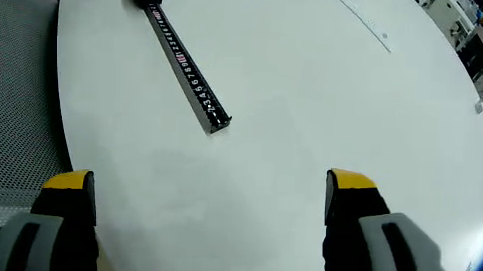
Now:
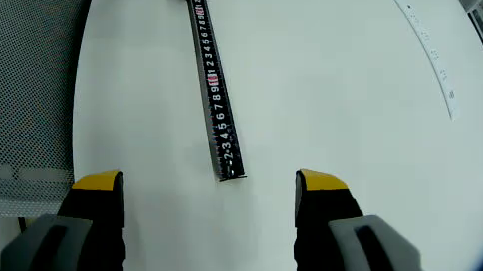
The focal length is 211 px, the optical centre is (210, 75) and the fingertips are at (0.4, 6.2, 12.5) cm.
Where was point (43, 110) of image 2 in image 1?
[30, 123]
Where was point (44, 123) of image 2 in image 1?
[33, 135]
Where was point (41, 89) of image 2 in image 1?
[25, 104]
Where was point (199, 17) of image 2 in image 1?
[158, 18]
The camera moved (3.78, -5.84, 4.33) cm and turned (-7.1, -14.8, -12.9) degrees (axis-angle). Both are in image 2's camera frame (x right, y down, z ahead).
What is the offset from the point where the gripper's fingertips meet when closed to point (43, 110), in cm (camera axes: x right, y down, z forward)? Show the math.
Match in image 1: (30, 123)
Lens distortion: too large to triangulate
Estimated depth ≈ 21.2 cm
Right of the camera ≈ -22.3 cm
Down from the camera ≈ 4.6 cm
From the fingertips = (right, down, depth) − fingertips = (-22.3, 4.6, 21.2) − (0.4, 6.2, 12.5) = (-22.7, -1.6, 8.7) cm
Between the fingers? no
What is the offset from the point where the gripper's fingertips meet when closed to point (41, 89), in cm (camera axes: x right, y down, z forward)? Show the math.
Match in image 1: (25, 104)
Lens distortion: too large to triangulate
Estimated depth ≈ 21.9 cm
Right of the camera ≈ -23.2 cm
Down from the camera ≈ 1.9 cm
From the fingertips = (right, down, depth) − fingertips = (-23.2, 1.9, 21.9) − (0.4, 6.2, 12.5) = (-23.6, -4.3, 9.4) cm
Between the fingers? no
